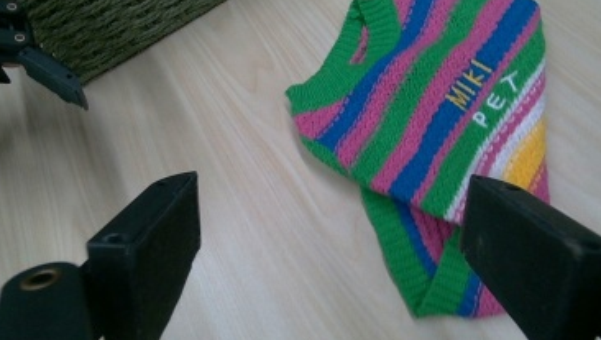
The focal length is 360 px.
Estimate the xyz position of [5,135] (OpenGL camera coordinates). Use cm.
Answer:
(-26.6, 3.1, -31.4)

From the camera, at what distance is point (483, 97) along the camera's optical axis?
213mm

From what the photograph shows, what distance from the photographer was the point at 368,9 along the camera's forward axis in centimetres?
25.6

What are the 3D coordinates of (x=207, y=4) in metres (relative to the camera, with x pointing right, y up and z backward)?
(-0.081, 0.145, -0.308)

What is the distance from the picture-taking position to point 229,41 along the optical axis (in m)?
0.30

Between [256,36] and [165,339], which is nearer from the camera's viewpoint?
[165,339]

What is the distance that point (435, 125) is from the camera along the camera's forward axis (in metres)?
0.21

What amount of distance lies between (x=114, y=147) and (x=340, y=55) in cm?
19.1

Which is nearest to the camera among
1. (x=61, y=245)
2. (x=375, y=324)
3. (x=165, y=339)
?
(x=375, y=324)

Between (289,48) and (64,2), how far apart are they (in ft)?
0.55

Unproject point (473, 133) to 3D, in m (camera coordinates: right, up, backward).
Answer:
(0.100, 0.021, -0.207)

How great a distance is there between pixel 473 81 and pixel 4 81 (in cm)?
28.7

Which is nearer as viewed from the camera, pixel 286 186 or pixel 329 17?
pixel 286 186

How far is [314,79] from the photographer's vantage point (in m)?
0.25

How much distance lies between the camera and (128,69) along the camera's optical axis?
311 millimetres

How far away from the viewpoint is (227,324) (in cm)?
21.1

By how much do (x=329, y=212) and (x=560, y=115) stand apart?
0.493 ft

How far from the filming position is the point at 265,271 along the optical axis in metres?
0.22

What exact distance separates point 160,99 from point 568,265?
28.8cm

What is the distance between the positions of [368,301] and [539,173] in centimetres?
11.4

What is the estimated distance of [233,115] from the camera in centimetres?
26.7

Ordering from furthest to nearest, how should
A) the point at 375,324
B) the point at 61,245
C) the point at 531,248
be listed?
the point at 61,245, the point at 375,324, the point at 531,248

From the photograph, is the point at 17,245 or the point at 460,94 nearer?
the point at 460,94
